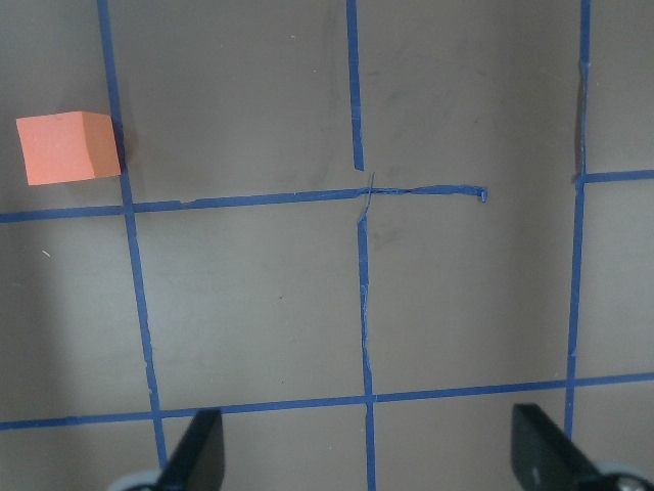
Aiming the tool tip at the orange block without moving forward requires 9.7 inches left and 4.7 inches up.
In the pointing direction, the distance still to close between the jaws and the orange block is 10.7 inches.
